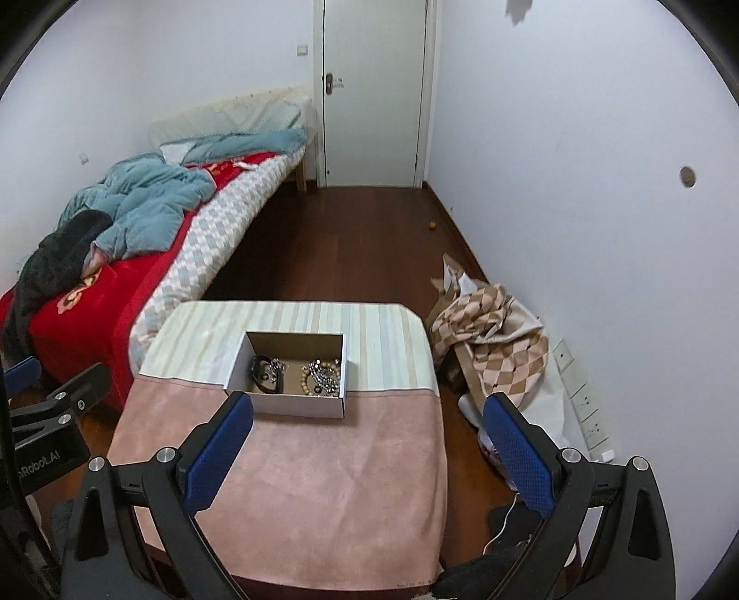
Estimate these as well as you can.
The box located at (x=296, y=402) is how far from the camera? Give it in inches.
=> 15.3 in
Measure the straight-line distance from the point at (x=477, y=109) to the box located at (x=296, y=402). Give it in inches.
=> 61.8 in
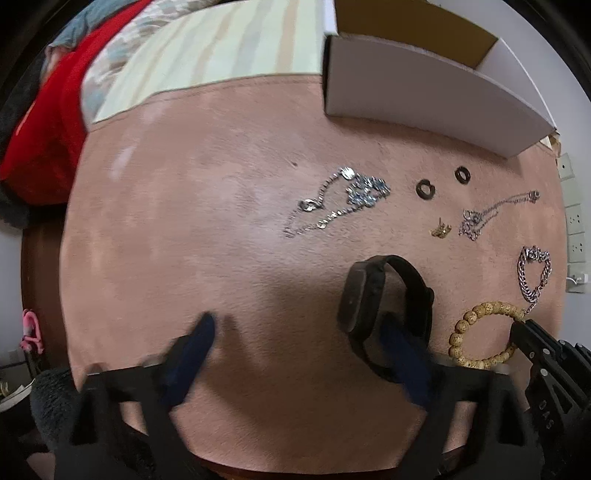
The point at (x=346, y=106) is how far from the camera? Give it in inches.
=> 5.0 in
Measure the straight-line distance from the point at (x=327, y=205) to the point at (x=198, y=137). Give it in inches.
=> 4.2 in
